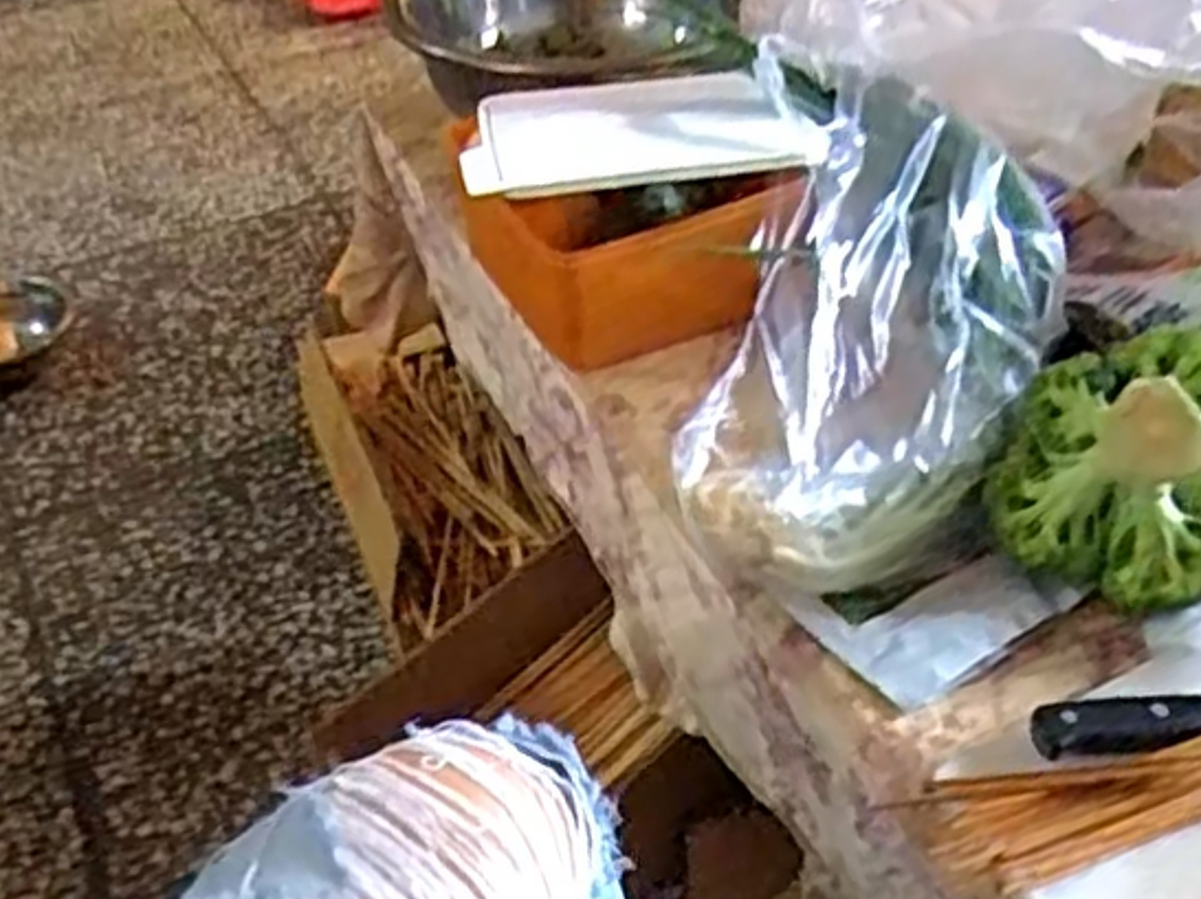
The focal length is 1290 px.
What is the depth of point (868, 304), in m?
0.658
